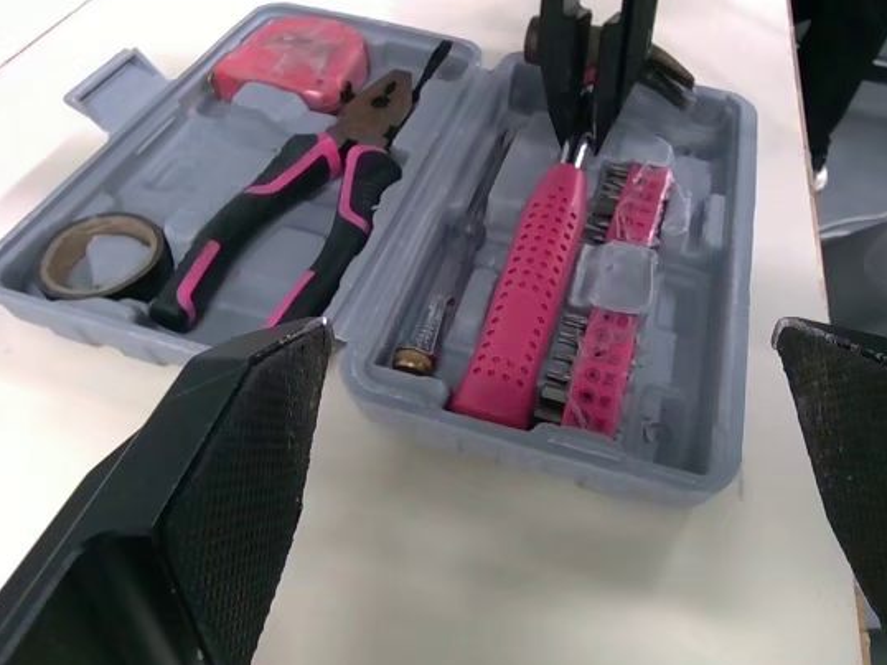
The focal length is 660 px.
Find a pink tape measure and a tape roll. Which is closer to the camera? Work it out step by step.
Pink tape measure: at (295, 60), depth ≈ 29.5 cm
Tape roll: at (94, 254), depth ≈ 22.9 cm
Compare the depths: 22.9 < 29.5
Closer: tape roll
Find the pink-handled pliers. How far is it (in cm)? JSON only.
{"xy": [261, 218], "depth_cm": 24.2}
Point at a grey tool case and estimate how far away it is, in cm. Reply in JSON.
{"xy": [713, 452], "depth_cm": 18.6}
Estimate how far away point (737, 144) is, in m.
0.283
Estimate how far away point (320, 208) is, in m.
0.251
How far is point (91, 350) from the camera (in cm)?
21.3
